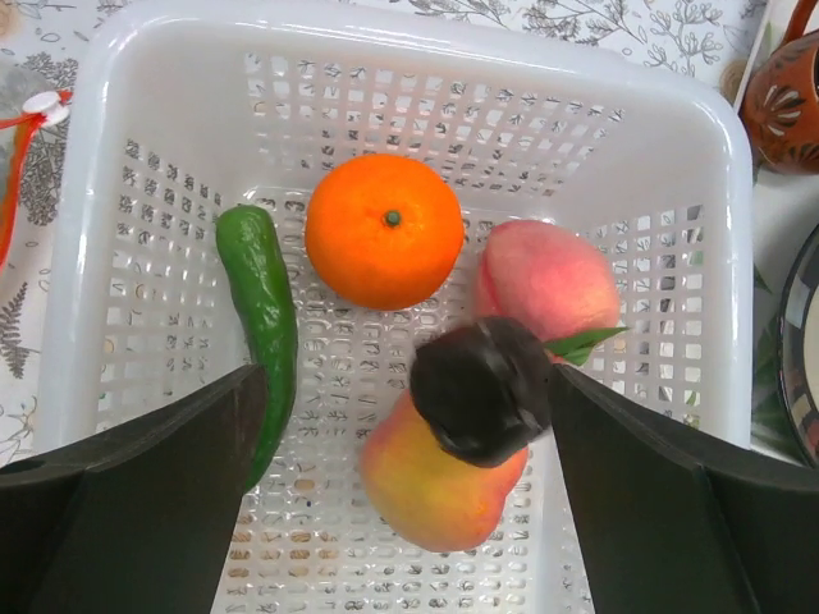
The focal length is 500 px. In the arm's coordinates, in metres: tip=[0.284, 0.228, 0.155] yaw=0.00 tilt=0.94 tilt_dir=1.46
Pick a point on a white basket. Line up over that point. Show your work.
White basket: at (570, 134)
Going straight down, the gripper lands at: (370, 361)
Error right in the image: about 0.087 m
Error up in the image: about 0.108 m
Image right, in the arm's axes = (cos(yaw), sin(yaw)) = (cos(0.00), sin(0.00)) = (1.000, 0.000)
Image up, in the arm's axes = (-sin(yaw), cos(yaw)) = (0.000, 1.000)
Move = error right * image right + error up * image up = 0.087 * (1.000, 0.000) + 0.108 * (0.000, 1.000) = (0.087, 0.108) m
Goal = tip + move = (0.284, 0.228) + (0.087, 0.108) = (0.371, 0.336) m
Length of the move = sqrt(0.087^2 + 0.108^2) = 0.139 m
Lined up before moving (within 0.02 m)? 0.139 >= 0.02, so no
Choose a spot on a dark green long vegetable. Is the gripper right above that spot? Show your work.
Dark green long vegetable: at (246, 230)
Going straight down, the gripper lands at: (370, 361)
Error right in the image: about -0.063 m
Error up in the image: about 0.065 m
Image right, in the arm's axes = (cos(yaw), sin(yaw)) = (cos(0.00), sin(0.00)) = (1.000, 0.000)
Image up, in the arm's axes = (-sin(yaw), cos(yaw)) = (0.000, 1.000)
Move = error right * image right + error up * image up = -0.063 * (1.000, 0.000) + 0.065 * (0.000, 1.000) = (-0.063, 0.065) m
Goal = tip + move = (0.284, 0.228) + (-0.063, 0.065) = (0.221, 0.293) m
Length of the move = sqrt((-0.063)^2 + 0.065^2) = 0.091 m
Lined up (within 0.02 m)? 0.091 >= 0.02, so no
